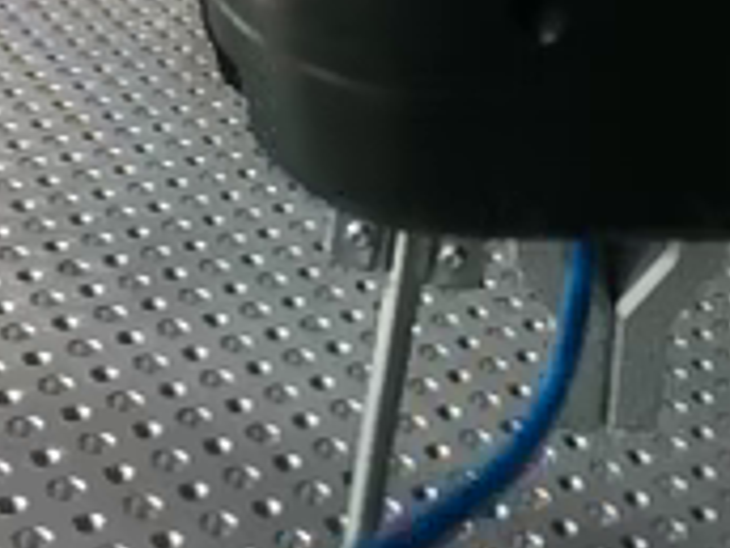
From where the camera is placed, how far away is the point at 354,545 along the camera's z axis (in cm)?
30.0

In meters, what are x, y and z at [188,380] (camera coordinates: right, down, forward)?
(-0.052, 0.032, 0.391)

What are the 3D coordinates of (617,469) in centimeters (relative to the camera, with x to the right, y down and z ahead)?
(7.6, 5.9, 38.1)

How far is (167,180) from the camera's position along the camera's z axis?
0.49 meters

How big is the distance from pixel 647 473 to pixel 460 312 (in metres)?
0.10

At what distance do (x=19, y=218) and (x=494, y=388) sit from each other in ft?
0.57

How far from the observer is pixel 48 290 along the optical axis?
0.42 m

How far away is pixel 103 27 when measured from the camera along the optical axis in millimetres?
608

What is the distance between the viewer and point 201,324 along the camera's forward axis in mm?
416

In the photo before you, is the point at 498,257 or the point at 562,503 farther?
the point at 498,257

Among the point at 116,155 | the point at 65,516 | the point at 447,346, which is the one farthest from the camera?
the point at 116,155

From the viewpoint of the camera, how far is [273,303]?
43.3 centimetres

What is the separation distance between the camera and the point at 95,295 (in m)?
0.42

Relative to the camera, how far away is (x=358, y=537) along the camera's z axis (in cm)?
29.9

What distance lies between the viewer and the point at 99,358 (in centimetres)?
39.5

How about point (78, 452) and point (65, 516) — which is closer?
point (65, 516)

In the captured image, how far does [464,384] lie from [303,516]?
83 mm

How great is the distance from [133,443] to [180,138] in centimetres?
19.0

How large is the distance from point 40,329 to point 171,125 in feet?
0.50

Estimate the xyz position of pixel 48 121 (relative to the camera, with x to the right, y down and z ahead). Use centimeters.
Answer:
(-12.2, -5.9, 52.3)

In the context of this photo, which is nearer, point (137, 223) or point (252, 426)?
point (252, 426)

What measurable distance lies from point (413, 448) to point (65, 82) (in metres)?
0.26

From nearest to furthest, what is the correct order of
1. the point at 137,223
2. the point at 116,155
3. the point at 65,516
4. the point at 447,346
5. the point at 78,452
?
1. the point at 65,516
2. the point at 78,452
3. the point at 447,346
4. the point at 137,223
5. the point at 116,155
